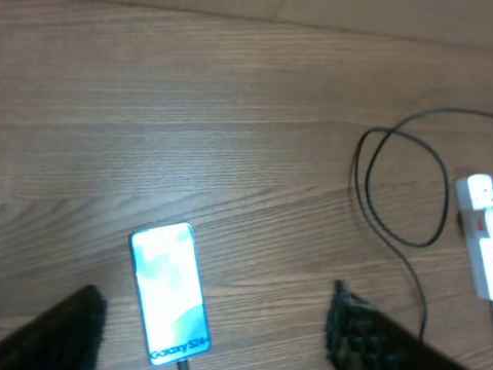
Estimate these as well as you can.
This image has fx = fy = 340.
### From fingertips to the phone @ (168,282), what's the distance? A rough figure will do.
32 cm

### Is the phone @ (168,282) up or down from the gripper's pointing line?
down

